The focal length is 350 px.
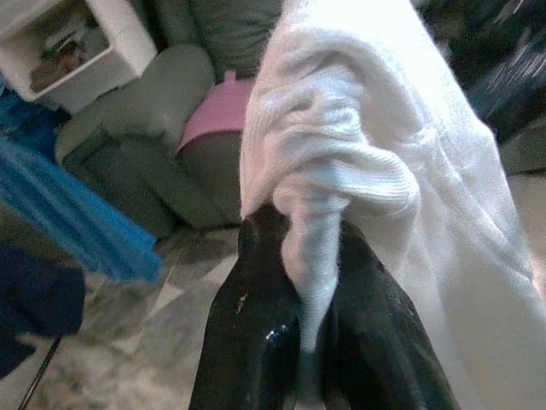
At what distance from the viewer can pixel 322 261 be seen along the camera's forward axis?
6.1 cm

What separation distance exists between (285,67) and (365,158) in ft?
0.086

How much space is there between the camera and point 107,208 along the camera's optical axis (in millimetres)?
835

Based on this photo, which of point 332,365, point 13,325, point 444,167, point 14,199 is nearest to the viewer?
point 332,365

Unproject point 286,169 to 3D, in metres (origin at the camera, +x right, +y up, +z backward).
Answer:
(0.002, 0.007, -0.070)

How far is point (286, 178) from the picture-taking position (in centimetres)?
7.0

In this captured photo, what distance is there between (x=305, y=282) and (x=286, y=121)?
3.3 cm

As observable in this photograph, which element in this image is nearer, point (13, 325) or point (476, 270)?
point (476, 270)

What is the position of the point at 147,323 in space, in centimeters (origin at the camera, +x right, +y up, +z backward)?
(-40.5, -37.5, -108.9)

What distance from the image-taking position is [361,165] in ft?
0.229

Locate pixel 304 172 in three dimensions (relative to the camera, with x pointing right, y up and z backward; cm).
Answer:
(0.6, 0.6, -6.7)

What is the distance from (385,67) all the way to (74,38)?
1304 mm

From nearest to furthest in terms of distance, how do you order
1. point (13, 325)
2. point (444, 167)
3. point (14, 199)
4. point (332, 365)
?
point (332, 365), point (444, 167), point (13, 325), point (14, 199)

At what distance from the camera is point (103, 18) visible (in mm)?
983

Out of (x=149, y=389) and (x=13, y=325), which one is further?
(x=149, y=389)

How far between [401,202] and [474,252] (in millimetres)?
56

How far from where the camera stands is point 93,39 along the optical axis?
3.501ft

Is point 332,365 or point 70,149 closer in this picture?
point 332,365

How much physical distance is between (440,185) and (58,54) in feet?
4.132

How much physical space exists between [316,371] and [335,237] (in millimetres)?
25

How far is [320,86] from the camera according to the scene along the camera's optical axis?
7.1 centimetres

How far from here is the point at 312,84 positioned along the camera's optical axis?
71 mm

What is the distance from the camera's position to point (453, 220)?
0.108 m
